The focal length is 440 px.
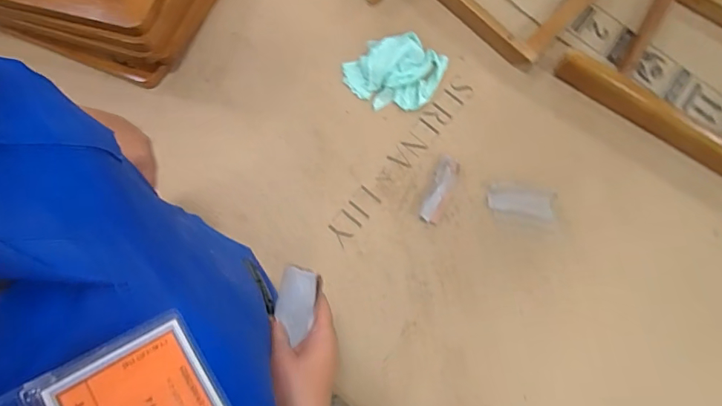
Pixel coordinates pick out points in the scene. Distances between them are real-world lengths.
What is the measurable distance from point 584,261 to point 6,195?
838mm

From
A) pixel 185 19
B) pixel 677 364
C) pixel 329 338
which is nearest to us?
pixel 329 338

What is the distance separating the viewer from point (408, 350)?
70.7 centimetres

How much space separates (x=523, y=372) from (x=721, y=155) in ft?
1.634

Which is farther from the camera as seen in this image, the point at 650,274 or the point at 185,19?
the point at 650,274

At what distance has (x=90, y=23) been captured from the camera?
679 millimetres

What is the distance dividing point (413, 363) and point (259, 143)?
1.465ft

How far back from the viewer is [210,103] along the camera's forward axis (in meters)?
0.782

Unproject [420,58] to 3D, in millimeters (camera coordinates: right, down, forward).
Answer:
(107, -261, 785)

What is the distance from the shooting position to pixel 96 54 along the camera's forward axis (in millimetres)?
747

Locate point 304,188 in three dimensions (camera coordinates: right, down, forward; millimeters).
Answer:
(-97, -27, 764)

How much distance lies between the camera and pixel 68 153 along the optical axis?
0.232 m

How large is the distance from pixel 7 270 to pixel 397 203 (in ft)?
2.057

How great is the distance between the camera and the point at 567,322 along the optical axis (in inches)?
30.28

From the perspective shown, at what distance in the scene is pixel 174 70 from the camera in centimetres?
80.1

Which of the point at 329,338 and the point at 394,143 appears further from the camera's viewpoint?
the point at 394,143

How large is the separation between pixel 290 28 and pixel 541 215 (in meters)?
0.574

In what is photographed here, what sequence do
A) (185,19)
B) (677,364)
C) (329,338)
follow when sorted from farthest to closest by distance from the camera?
1. (677,364)
2. (185,19)
3. (329,338)

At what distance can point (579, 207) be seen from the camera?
814 millimetres

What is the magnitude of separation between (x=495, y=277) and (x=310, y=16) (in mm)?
586

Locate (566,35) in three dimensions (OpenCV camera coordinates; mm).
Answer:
(386, -315, 824)

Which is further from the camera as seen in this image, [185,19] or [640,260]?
[640,260]

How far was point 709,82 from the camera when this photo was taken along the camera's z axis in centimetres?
84.4
